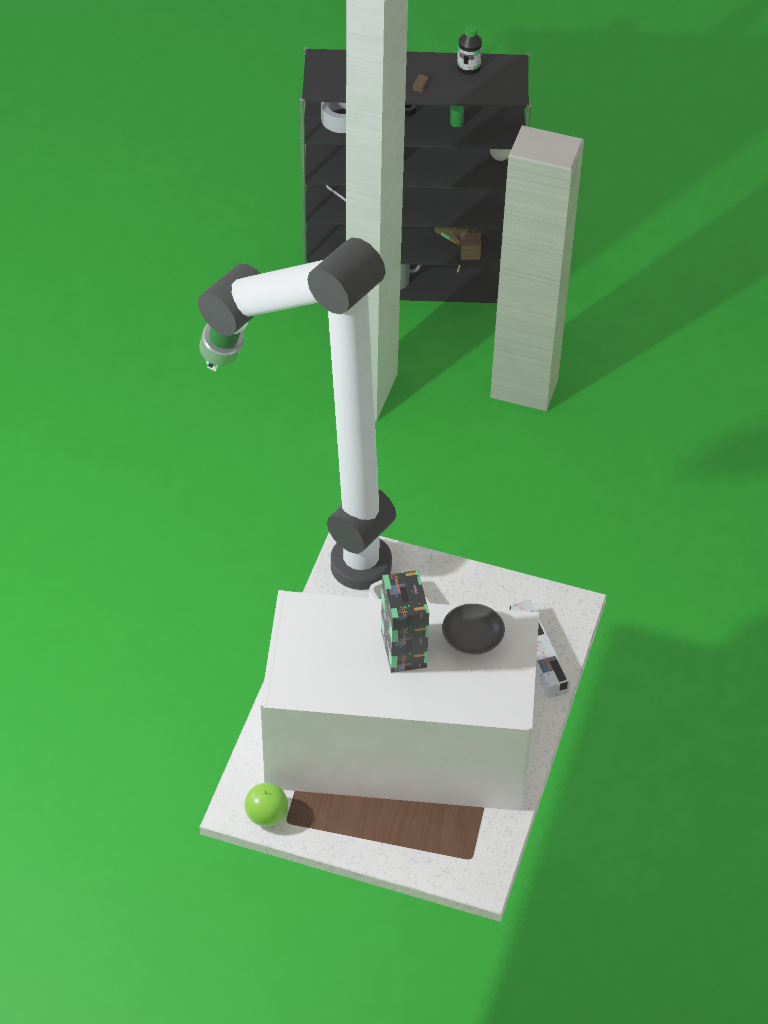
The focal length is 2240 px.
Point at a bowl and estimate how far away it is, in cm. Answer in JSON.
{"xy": [473, 628], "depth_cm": 407.0}
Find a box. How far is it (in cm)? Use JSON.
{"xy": [404, 621], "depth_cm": 389.6}
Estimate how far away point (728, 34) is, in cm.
675.9
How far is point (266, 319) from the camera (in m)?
5.96
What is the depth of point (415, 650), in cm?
396.9
